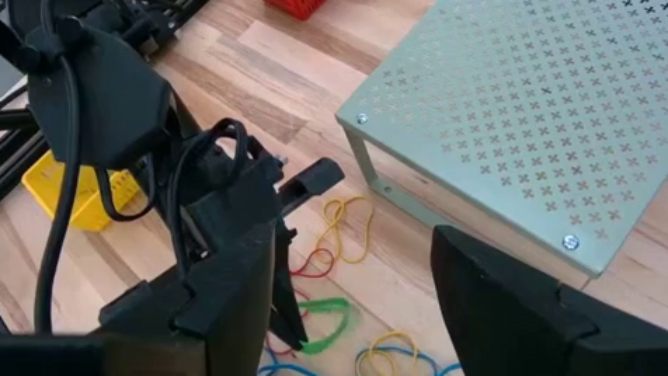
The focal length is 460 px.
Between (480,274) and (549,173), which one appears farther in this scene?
(549,173)

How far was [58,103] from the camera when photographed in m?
0.209

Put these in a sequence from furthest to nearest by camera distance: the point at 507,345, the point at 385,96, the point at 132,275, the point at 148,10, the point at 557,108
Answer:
the point at 148,10 > the point at 132,275 > the point at 385,96 > the point at 557,108 > the point at 507,345

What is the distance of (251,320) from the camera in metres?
0.085

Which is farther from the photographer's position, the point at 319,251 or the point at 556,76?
the point at 319,251

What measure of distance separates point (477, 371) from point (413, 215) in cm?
38.1

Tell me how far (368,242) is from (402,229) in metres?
0.036

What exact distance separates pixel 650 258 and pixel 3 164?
2.510ft

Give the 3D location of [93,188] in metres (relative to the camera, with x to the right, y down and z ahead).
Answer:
(-0.308, 0.001, 0.565)

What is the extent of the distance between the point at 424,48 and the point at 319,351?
28.6 centimetres

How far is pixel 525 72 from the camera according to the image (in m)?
0.349

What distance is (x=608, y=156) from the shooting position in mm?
308

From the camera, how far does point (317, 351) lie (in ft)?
1.403

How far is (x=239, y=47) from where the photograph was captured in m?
0.625

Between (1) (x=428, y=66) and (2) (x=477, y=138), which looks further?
(1) (x=428, y=66)

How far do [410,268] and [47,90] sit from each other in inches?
13.33

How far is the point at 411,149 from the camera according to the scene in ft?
1.122

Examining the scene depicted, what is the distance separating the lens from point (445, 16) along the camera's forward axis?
1.285 feet

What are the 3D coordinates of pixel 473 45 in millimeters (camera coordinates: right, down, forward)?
(114, -116, 372)

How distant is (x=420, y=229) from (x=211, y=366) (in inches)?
16.07

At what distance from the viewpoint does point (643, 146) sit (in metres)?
0.306

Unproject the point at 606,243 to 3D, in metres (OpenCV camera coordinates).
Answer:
(0.165, 0.033, 0.285)

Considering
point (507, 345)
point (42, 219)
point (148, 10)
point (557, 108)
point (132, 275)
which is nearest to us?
point (507, 345)
